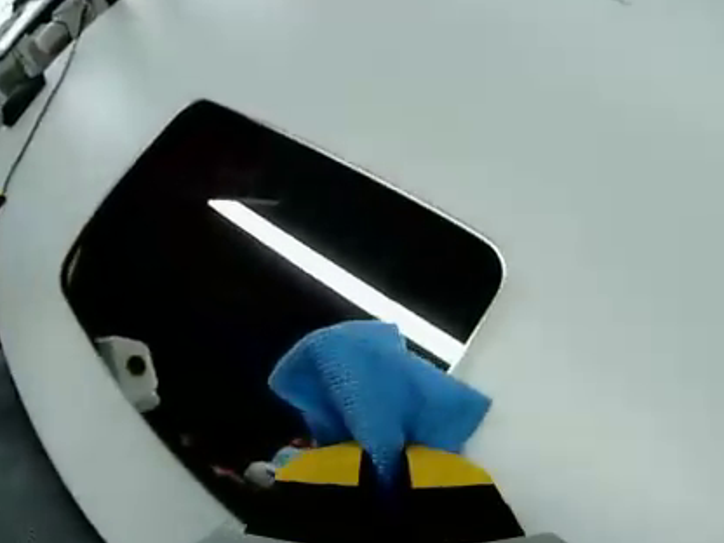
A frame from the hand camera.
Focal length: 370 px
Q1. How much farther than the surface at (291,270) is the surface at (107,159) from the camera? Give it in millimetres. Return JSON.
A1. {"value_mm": 64}

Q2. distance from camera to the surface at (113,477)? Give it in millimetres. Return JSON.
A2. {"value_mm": 138}

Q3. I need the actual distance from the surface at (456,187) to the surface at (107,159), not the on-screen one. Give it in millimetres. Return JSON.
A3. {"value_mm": 250}

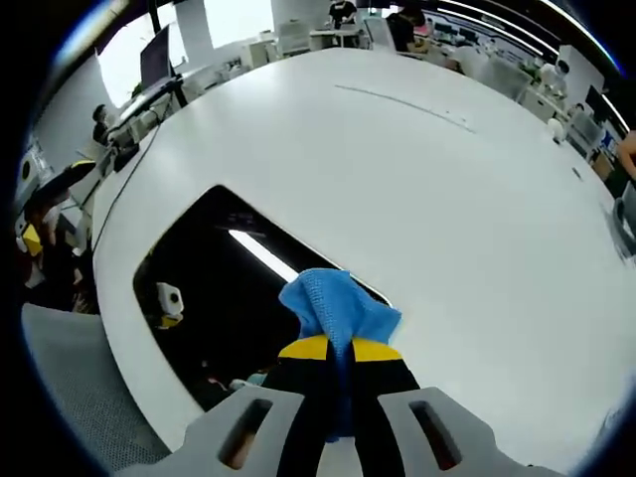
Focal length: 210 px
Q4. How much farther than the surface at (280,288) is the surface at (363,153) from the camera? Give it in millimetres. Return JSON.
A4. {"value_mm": 77}

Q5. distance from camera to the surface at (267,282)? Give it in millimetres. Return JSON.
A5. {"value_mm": 150}

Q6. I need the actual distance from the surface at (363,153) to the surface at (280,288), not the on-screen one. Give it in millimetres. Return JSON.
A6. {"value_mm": 172}

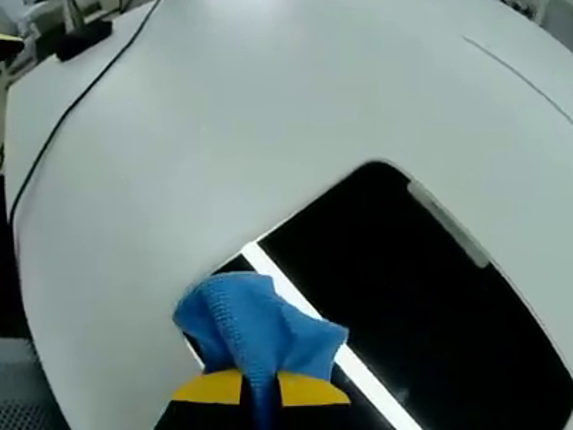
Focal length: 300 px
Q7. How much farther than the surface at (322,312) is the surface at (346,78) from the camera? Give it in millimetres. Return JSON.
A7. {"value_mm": 104}

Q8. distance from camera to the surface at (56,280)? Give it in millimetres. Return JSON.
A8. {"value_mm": 147}

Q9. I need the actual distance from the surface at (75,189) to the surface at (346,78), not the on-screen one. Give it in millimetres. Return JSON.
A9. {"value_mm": 241}

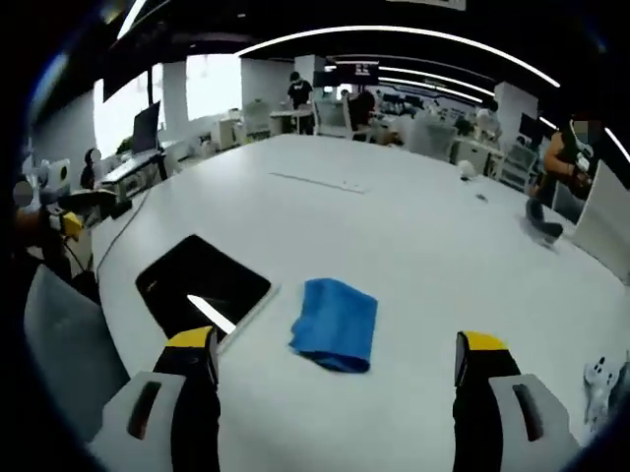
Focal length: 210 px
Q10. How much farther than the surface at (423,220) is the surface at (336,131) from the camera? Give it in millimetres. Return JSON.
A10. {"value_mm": 1531}

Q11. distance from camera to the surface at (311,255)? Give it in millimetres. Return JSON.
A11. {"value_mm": 322}

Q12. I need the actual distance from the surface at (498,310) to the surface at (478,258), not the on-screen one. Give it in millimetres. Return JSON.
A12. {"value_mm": 123}

